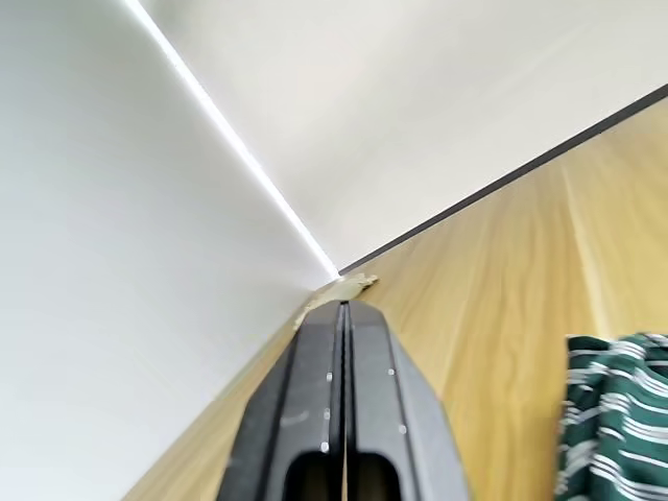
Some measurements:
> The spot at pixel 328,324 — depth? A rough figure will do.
approx. 3in
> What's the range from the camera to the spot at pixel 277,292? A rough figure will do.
approx. 35in
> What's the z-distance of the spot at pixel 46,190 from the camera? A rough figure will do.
approx. 23in
